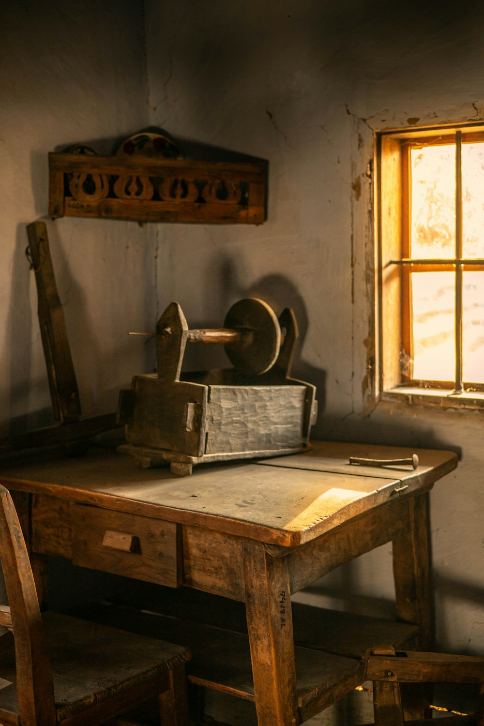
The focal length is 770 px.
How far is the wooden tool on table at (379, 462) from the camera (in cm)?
225.6
